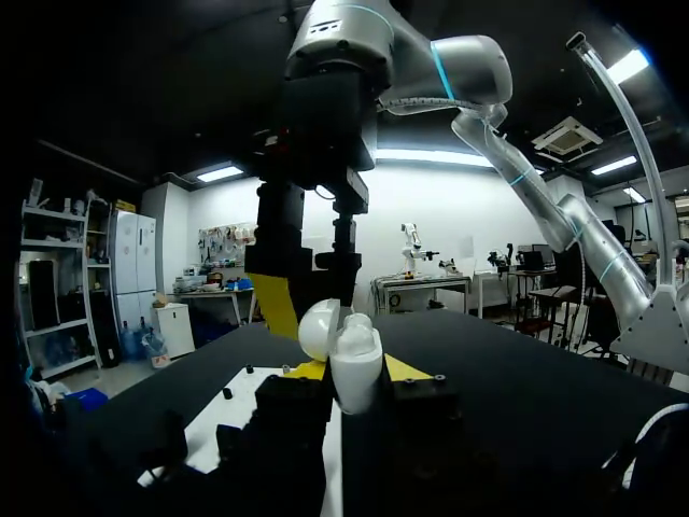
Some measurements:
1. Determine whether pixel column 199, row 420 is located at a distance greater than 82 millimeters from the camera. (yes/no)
yes
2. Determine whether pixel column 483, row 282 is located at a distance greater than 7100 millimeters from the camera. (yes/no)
no
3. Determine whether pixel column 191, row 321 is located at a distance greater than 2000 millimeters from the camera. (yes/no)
yes
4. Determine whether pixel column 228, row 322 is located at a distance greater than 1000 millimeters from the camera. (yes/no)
yes
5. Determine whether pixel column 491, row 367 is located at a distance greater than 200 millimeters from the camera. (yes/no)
yes
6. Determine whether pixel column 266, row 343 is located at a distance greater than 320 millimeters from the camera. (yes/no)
yes
